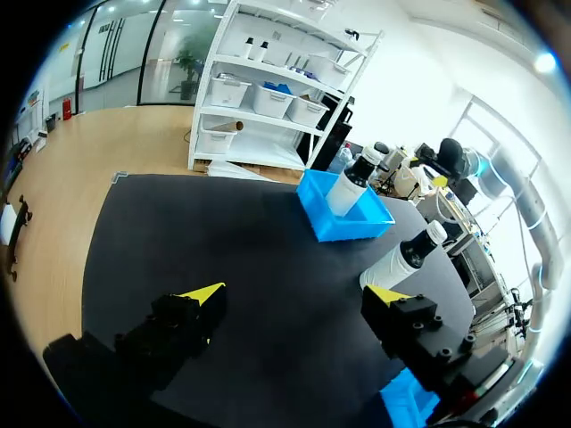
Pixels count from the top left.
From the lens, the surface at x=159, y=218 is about 273 mm away.
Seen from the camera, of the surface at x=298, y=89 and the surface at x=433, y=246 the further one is the surface at x=298, y=89.
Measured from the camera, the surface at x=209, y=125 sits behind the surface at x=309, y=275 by 1113 mm.
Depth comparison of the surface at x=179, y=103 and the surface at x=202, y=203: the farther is the surface at x=179, y=103.
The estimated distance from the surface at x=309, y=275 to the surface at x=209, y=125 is 1668 mm.
